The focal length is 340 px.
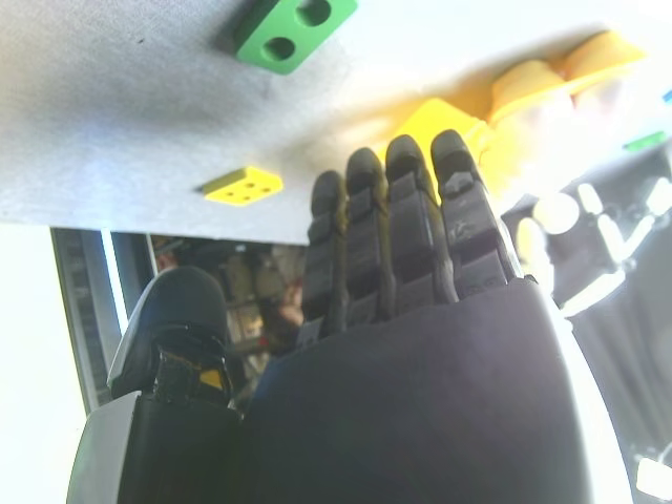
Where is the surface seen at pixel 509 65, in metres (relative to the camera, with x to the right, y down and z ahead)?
(0.084, -0.113, 0.191)

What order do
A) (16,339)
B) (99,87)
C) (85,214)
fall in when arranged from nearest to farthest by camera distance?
(99,87)
(85,214)
(16,339)

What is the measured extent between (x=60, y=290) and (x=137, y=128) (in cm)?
31.2

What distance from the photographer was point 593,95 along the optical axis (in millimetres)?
182

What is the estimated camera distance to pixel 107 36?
108 mm

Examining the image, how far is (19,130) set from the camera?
0.446ft

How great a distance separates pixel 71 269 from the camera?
376 mm

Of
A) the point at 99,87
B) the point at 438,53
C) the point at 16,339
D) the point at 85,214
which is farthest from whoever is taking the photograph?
the point at 16,339

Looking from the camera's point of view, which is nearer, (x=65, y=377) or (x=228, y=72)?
(x=228, y=72)

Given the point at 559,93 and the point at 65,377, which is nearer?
the point at 559,93

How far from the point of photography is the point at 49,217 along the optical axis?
0.214 meters

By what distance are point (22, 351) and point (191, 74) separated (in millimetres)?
356

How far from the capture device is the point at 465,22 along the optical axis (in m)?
0.148

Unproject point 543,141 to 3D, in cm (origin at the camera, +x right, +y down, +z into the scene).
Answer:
(10.2, -7.0, 19.0)

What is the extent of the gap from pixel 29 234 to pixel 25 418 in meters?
0.183

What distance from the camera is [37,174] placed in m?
0.168

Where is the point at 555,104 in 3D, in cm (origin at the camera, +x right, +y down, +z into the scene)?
(10.5, -8.7, 18.3)

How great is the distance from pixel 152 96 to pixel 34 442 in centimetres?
36.8

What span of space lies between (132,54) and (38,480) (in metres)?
0.405

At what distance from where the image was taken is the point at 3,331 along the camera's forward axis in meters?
0.314

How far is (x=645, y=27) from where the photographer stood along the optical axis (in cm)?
19.0

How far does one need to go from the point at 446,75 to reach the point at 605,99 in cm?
8.5

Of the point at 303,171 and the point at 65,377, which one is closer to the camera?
the point at 303,171
